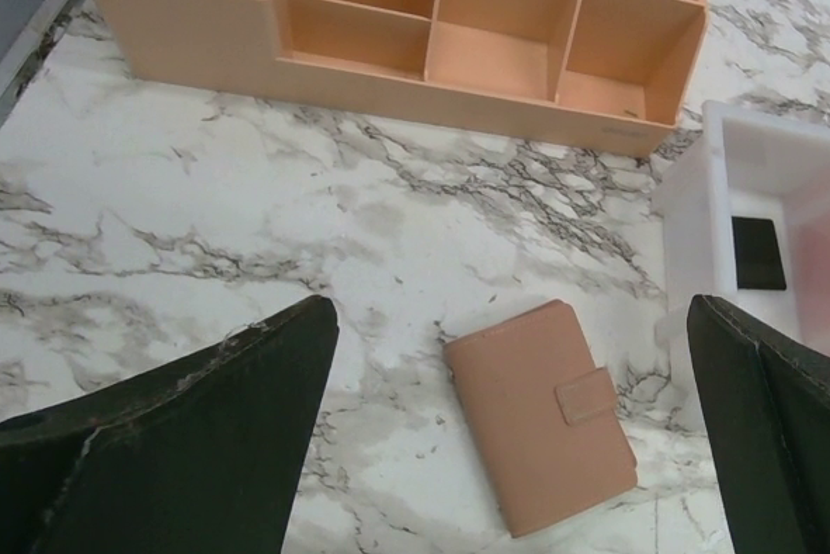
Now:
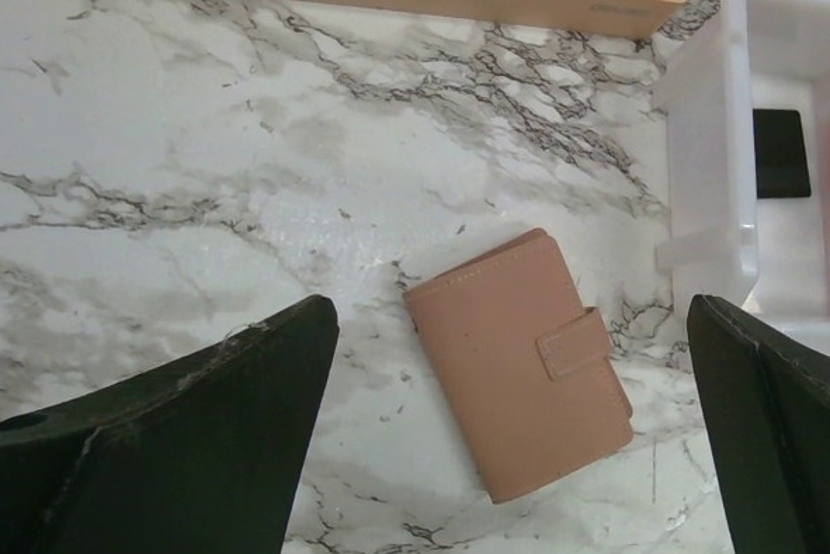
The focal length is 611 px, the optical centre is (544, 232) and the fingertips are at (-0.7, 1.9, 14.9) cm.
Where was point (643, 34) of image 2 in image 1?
[643, 154]
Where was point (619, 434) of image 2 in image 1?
[625, 479]
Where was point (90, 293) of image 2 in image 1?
[188, 329]
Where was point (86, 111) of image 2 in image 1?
[205, 188]
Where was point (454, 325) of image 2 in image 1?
[484, 372]
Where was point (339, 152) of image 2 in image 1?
[397, 231]
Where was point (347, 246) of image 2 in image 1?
[398, 306]
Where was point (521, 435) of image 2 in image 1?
[540, 473]
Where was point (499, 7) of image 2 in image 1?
[529, 127]
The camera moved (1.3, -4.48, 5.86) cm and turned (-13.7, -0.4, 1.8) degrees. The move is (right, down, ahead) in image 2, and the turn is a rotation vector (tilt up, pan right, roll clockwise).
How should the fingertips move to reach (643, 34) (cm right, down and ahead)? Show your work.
Same point in image 1: (643, 154)
Lens distortion: small
Corrected for the turn = (643, 154) rotated by (13.7, 0.4, -1.8) degrees = (649, -6)
Shift in y = -6 − 34 = -40 px
Pixels from centre = -6 − 232 = -238 px
Depth = (focal length × move down − pixels from centre × move ahead) ÷ shift = (611 × (-4.48) − (-238) × 5.86) ÷ (-40) = (-2737.28 − (-1394.68)) ÷ (-40) = -1342.6 ÷ (-40) = 33.6 cm
Right of the camera = (x − centre x) × depth ÷ focal length = (643 − 544) × 33.6 ÷ 611 = 5.4 cm
Down from the camera = (y − centre y) × depth ÷ focal length = (34 − 232) × 33.6 ÷ 611 = -10.9 cm
From the fingertips = (right, down, depth) − fingertips = (5.4, -10.9, 33.6) − (-0.7, 1.9, 14.9) = (6.1, -12.8, 18.7) cm
Between the fingers? no
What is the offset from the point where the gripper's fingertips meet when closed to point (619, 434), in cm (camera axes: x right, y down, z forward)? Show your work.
Same point in image 1: (625, 479)
Lens distortion: small
Corrected for the turn = (625, 479) rotated by (13.7, 0.4, -1.8) degrees = (629, 319)
Shift in y = 319 − 434 = -115 px
Pixels from centre = 319 − 232 = 87 px
Depth = (focal length × move down − pixels from centre × move ahead) ÷ shift = (611 × (-4.48) − 87 × 5.86) ÷ (-115) = (-2737.28 − 509.82) ÷ (-115) = -3247.1 ÷ (-115) = 28.2 cm
Right of the camera = (x − centre x) × depth ÷ focal length = (619 − 544) × 28.2 ÷ 611 = 3.5 cm
Down from the camera = (y − centre y) × depth ÷ focal length = (434 − 232) × 28.2 ÷ 611 = 9.3 cm
From the fingertips = (right, down, depth) − fingertips = (3.5, 9.3, 28.2) − (-0.7, 1.9, 14.9) = (4.2, 7.4, 13.3) cm
Between the fingers? no
